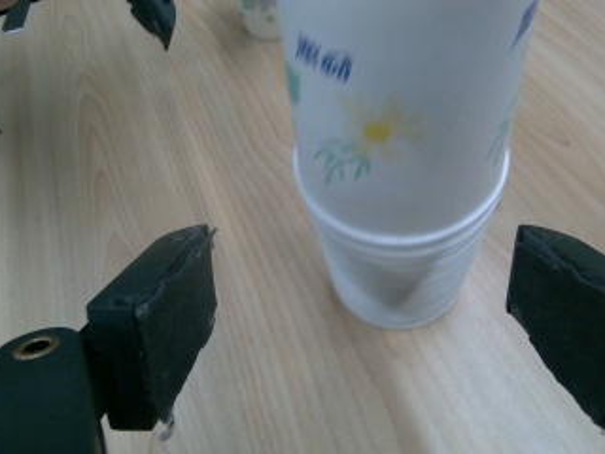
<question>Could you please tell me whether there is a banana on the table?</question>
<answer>No, there is no banana in view.</answer>
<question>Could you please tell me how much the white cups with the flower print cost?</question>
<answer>Sorry, the photo can't tell me that.</answer>
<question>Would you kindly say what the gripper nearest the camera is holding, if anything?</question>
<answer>Nothing; its jaws are open.</answer>
<question>Estimate the camera's range to the surface at (76, 108).</question>
<answer>34.5 cm</answer>
<question>Please identify which of the spot located at (401, 275) and the printed cup located at (401, 104) is nearest the camera.</question>
<answer>the printed cup</answer>
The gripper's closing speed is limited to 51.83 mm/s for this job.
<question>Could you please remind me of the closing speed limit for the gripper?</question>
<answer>51.83 mm/s</answer>
